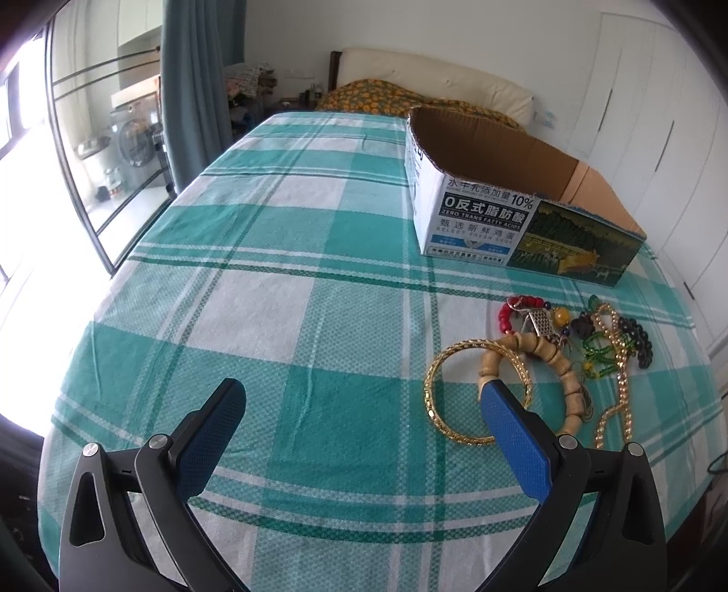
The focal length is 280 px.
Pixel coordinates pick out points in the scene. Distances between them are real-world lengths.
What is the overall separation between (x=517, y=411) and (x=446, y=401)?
81mm

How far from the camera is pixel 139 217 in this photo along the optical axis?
4.430 feet

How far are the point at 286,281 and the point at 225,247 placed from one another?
2.98 inches

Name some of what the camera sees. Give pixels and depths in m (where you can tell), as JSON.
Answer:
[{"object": "gold bead chain", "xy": [624, 374]}, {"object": "bed", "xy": [282, 292], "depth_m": 0.203}, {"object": "black bead bracelet", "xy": [642, 337]}, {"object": "gold bangle", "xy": [437, 401]}, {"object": "wooden bead bracelet", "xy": [558, 360]}, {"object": "open cardboard box", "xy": [523, 214], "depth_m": 0.199}]

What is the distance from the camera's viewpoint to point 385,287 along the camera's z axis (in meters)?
0.216

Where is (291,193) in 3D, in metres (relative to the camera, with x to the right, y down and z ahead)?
(-0.080, -0.123, 0.296)

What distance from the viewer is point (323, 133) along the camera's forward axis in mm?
460

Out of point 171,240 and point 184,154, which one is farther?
point 184,154

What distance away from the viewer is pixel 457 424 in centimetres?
14.9

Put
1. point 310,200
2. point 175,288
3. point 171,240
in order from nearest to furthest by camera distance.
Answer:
point 175,288
point 171,240
point 310,200

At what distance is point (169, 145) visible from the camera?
1.160 metres

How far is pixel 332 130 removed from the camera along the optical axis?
1.561 ft

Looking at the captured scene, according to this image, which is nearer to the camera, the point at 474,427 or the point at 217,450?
the point at 217,450

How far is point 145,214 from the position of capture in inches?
55.39

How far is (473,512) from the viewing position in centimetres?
11.3

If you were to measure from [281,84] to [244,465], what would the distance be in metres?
2.686

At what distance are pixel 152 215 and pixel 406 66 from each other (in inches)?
84.94

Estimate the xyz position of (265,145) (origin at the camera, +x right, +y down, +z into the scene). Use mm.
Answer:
(-162, -264, 404)
